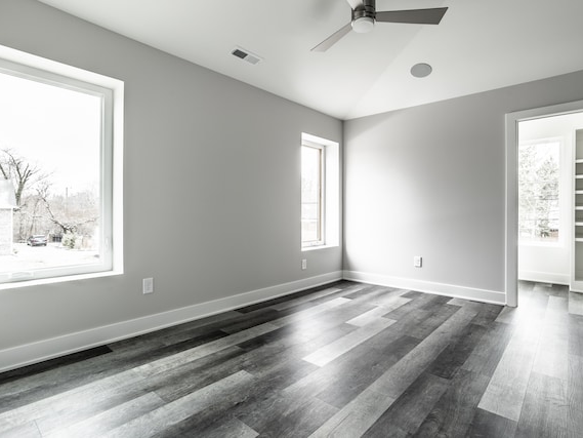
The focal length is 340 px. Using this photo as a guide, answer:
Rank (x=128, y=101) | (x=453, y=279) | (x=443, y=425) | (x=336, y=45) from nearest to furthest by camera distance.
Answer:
(x=443, y=425), (x=128, y=101), (x=336, y=45), (x=453, y=279)

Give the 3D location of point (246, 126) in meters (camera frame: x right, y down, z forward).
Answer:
(-0.48, -0.99, 3.64)

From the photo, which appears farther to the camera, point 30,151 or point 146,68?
point 146,68

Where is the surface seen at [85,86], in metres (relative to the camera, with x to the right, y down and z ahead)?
(-1.63, -1.04, 2.67)

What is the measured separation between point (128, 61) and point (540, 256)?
5.76 metres

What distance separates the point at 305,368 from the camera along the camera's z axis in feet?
7.31

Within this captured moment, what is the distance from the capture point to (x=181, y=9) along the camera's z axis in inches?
101

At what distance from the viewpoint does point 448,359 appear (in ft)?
7.80

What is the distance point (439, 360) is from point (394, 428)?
91 centimetres

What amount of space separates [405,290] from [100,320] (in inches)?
134

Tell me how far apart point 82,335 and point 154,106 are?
74.7 inches

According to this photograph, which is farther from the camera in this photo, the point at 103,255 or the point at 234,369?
the point at 103,255

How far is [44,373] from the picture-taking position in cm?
213

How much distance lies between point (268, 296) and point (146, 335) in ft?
4.84

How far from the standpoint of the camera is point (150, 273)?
288 cm

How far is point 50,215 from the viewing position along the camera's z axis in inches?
99.2

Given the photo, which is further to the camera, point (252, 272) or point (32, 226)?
point (252, 272)

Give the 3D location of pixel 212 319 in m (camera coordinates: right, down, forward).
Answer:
(-0.75, 0.95, 3.20)

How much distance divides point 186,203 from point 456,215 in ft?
10.1

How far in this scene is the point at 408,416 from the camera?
5.63 ft

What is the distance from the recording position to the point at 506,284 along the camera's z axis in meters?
3.72

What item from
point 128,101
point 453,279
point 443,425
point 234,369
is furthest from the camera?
point 453,279

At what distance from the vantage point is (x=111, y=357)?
2377mm
